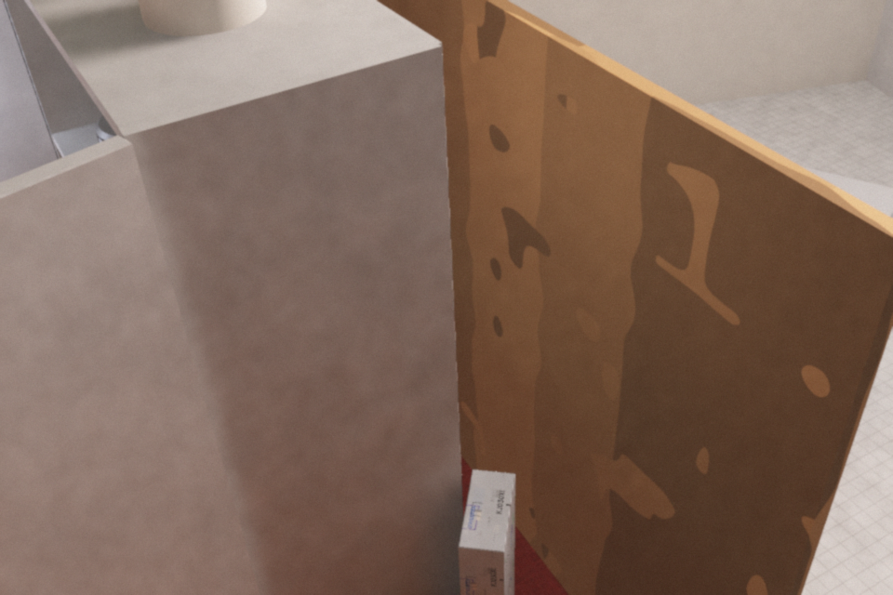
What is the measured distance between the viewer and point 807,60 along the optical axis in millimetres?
3714

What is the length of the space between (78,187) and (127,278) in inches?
2.60

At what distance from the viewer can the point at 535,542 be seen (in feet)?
5.038

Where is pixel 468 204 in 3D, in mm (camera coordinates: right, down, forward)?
(31, -134, 1320)

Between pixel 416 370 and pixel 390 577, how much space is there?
0.241m

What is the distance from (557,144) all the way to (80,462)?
2.176 feet

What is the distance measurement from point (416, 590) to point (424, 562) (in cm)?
3.7

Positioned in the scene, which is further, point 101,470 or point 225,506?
point 225,506

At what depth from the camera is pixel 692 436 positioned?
3.311ft

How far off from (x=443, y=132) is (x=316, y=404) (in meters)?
0.222

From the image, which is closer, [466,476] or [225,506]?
[225,506]

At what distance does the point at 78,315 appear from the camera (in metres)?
0.514

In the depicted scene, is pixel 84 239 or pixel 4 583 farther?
pixel 4 583

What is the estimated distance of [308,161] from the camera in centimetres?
56.6

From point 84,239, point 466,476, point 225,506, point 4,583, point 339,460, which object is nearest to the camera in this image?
point 84,239

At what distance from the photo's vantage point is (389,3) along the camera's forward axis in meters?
1.329

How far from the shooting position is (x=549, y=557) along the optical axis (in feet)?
4.930

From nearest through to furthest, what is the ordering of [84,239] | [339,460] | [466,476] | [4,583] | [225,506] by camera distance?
[84,239] → [4,583] → [225,506] → [339,460] → [466,476]

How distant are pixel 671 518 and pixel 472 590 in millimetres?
391

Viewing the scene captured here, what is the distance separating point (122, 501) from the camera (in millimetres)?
598

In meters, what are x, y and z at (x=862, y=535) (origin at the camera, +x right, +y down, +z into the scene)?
(0.934, 0.535, 2.073)

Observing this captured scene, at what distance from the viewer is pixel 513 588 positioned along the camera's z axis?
0.921 m

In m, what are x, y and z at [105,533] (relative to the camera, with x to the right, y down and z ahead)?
(-0.221, 0.153, 0.599)
